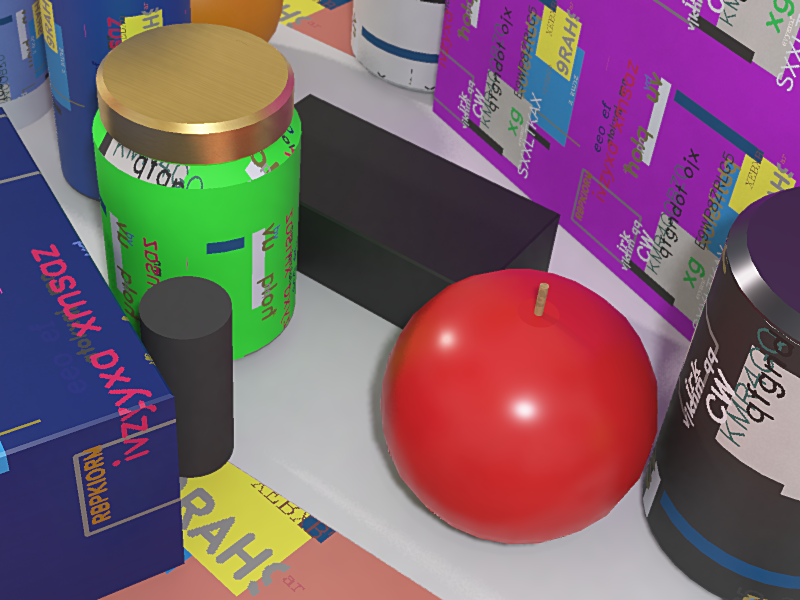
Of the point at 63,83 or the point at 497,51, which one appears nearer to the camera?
the point at 63,83

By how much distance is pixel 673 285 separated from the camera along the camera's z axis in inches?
17.48

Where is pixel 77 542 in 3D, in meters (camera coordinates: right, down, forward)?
(-0.086, 0.065, 0.327)

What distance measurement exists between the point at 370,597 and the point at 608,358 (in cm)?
9.9

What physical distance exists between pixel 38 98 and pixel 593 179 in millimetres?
231

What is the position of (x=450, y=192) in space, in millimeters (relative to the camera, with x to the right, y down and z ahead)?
(18, -39, 446)

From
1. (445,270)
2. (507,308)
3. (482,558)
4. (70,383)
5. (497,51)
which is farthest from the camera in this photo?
(497,51)

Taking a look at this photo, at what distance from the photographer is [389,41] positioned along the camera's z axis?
53.7cm

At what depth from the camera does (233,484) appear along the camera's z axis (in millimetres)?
384

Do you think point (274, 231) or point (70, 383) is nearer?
point (70, 383)

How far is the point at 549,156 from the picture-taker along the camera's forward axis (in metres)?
0.481

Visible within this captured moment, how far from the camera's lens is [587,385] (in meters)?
0.330

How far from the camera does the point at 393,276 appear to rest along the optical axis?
426mm

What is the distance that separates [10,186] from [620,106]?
210 mm

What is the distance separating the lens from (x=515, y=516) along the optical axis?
337 mm

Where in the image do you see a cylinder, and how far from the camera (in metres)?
[194, 366], 0.350 metres

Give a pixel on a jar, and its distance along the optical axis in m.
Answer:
(201,171), 0.361 m

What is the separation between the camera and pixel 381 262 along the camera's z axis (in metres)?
0.426
